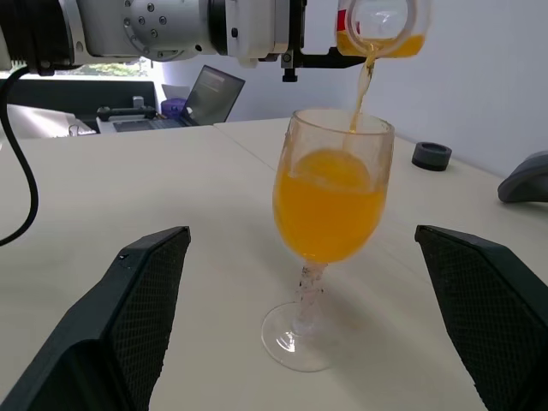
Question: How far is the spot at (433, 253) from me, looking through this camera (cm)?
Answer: 9.5

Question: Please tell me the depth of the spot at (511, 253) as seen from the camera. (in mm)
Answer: 75

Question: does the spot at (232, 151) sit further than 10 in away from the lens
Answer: Yes.

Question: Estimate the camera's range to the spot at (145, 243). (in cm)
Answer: 8.2

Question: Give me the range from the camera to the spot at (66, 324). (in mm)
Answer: 58

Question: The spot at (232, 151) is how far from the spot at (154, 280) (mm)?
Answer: 555

